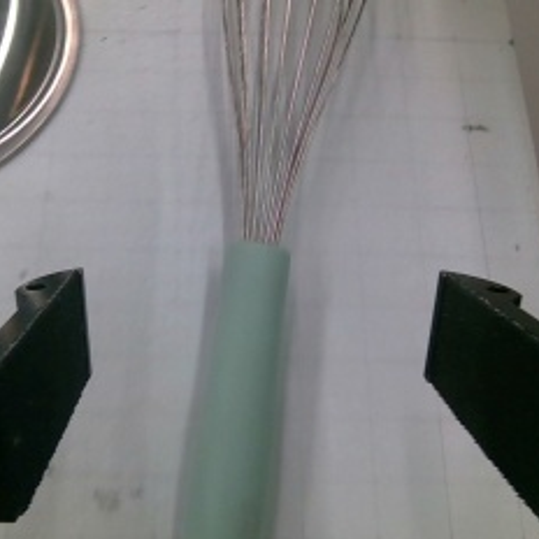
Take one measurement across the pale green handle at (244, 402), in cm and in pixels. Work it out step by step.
Physical size ~ 2.5 cm
Edge pixels: (202, 398), (280, 406)
Size in the image = sqrt((280 - 202)**2 + (406 - 398)**2) = 78 px
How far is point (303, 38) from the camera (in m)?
0.214
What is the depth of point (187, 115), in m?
0.203
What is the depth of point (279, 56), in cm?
21.1
